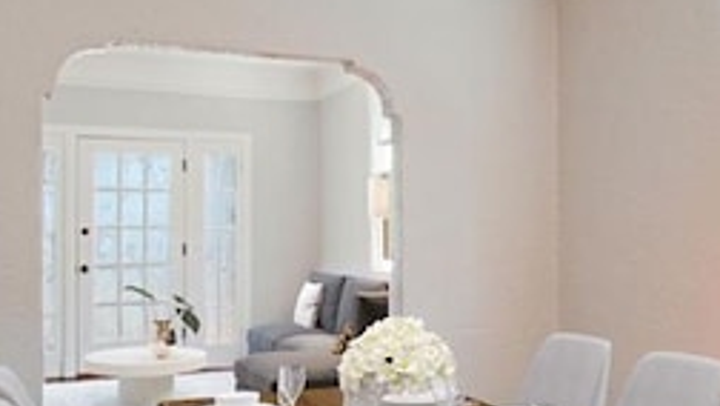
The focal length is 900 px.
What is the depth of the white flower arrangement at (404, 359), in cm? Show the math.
Endpoints: (338, 364), (456, 363)
Real size ≈ 28.0 cm
Apparent size = sqrt((456 - 338)^2 + (364 - 363)^2) = 118 px
Distance = focal length * real size / apparent size = 900 * 28.0 / 118 = 213.6 cm
